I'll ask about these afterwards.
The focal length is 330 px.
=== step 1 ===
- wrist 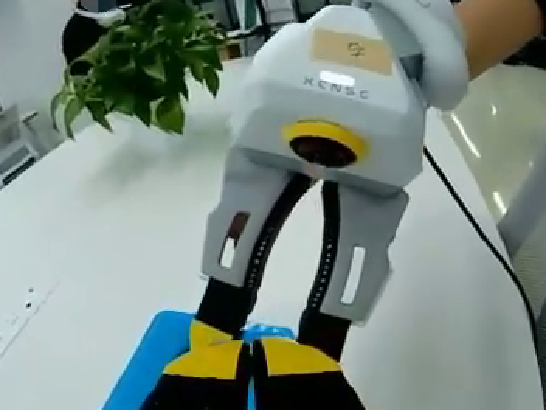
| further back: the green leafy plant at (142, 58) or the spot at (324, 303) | The green leafy plant at (142, 58). |
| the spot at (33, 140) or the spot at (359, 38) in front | The spot at (359, 38). |
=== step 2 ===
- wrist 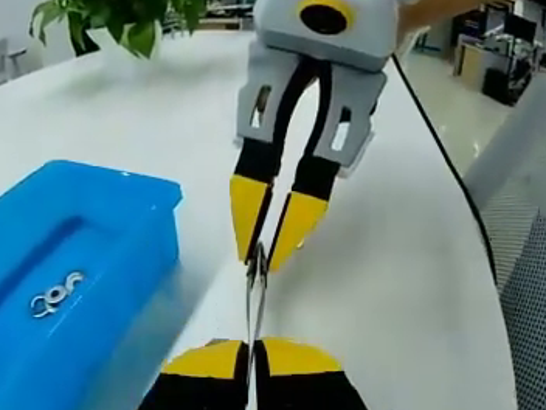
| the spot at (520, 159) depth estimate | 264 millimeters. |
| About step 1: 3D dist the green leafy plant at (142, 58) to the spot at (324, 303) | 550 millimeters. |
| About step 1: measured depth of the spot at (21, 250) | 467 millimeters. |
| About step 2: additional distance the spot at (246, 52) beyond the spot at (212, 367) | 886 millimeters. |
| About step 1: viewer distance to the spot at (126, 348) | 290 millimeters. |
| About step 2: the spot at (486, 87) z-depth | 4427 millimeters. |
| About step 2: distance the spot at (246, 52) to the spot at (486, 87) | 5285 millimeters. |
